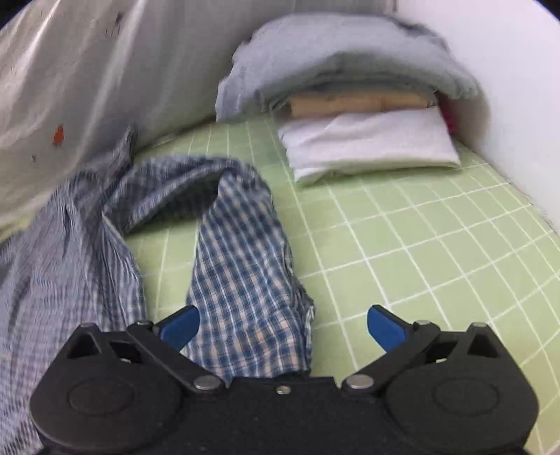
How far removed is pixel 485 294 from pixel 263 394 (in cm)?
22.2

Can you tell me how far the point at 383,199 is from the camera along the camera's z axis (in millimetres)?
276

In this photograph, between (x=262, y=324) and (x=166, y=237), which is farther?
(x=166, y=237)

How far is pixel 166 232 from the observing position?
0.965 ft

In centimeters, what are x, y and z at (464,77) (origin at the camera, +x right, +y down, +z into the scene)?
(24.8, -22.8, 24.4)

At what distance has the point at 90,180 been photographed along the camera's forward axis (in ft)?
1.286

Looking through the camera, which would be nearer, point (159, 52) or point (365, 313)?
point (365, 313)

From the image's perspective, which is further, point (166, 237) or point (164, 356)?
point (166, 237)

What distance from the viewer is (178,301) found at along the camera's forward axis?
0.735ft

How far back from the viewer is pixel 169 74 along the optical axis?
15.30 inches

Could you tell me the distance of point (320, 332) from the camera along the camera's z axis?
188 mm

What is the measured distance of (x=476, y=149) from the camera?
323 mm

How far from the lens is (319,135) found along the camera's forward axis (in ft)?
0.956

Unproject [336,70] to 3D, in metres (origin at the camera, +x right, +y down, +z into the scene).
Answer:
(0.056, -0.193, 0.244)

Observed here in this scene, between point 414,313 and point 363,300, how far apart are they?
1.70 inches

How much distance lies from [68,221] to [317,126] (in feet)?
1.448

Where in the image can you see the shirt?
[63,245]

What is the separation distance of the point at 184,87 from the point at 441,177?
18.86 inches

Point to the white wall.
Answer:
(508,88)
